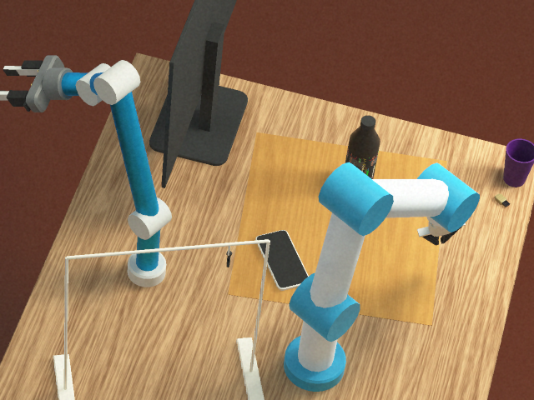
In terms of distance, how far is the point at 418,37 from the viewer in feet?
18.88

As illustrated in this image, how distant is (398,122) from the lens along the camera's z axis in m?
4.28

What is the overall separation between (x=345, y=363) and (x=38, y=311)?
0.61m

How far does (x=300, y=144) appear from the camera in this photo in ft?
13.81

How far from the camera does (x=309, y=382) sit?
3.78m

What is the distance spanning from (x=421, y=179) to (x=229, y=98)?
74.9cm

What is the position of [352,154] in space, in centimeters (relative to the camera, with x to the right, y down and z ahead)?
(17.5, -9.3, 404.8)

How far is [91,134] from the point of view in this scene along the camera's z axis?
541.0cm

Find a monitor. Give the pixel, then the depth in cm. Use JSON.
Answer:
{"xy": [198, 93], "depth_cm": 409.4}

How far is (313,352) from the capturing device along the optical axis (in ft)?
12.31

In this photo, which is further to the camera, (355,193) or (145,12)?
(145,12)

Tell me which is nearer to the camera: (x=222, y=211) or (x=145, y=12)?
(x=222, y=211)

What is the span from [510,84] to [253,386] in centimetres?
212.2

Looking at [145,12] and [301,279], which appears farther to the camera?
[145,12]

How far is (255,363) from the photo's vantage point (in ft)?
12.55

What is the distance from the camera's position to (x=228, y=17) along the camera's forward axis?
13.929ft

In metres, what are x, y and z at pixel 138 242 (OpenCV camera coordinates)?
(-0.252, 0.084, 3.869)

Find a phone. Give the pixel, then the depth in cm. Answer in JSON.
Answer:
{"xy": [283, 260], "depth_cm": 399.6}

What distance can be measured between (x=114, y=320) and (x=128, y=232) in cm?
22.2
